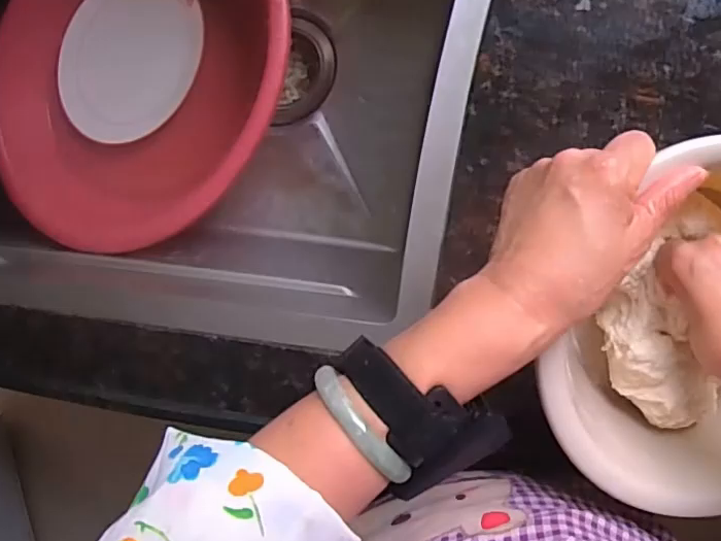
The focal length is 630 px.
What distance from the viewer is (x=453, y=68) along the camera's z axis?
1.299ft

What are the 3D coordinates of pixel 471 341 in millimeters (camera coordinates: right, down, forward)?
(49, 31, 274)

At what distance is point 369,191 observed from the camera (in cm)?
63.0

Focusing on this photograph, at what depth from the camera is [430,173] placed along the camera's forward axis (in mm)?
412

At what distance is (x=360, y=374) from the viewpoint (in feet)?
0.922

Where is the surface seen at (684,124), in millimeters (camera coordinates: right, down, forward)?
(209, -105, 378)

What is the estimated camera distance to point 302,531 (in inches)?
9.78

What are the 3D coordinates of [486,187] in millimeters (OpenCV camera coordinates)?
(80, -54, 407)

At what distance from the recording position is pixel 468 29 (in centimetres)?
39.1

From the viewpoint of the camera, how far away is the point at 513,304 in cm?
28.1

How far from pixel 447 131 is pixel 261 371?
0.210 meters

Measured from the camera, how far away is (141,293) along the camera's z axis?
1.578 ft

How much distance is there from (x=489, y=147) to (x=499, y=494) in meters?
0.224

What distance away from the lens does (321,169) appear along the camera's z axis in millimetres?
627
